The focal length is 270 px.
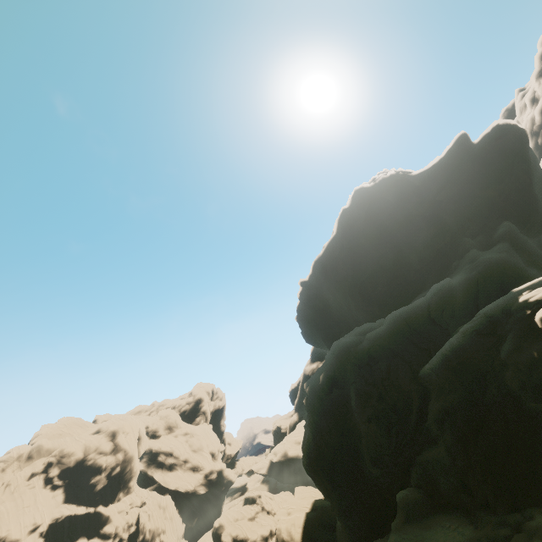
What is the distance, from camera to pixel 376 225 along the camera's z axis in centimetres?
4138

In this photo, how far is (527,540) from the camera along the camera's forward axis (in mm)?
13227

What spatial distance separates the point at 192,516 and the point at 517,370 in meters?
95.2

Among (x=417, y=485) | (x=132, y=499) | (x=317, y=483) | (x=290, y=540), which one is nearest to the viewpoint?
(x=417, y=485)

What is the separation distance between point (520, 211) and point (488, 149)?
990 centimetres

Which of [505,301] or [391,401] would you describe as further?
[391,401]

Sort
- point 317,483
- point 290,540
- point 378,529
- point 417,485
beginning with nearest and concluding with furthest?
point 417,485 < point 378,529 < point 317,483 < point 290,540

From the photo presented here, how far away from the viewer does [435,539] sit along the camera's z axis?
54.5 ft

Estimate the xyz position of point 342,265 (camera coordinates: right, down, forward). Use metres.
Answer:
(11.67, -0.90, 44.19)

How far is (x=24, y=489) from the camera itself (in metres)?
59.9

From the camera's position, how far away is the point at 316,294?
53906mm

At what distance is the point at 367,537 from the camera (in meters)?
25.5

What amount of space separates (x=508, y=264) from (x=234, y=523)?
6209cm

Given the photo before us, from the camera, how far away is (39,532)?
54.5 meters

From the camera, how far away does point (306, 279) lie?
5434 centimetres

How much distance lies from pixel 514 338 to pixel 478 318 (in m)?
2.86

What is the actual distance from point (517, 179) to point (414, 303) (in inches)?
1121

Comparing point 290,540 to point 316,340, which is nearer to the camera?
point 290,540

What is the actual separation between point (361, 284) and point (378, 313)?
4964 millimetres

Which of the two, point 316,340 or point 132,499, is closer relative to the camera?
point 316,340

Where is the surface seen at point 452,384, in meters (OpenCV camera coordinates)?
(13.00, 8.15, 19.39)

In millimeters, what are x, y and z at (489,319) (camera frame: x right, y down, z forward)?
(14673, 3276, 18234)

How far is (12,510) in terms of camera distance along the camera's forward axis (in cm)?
5488
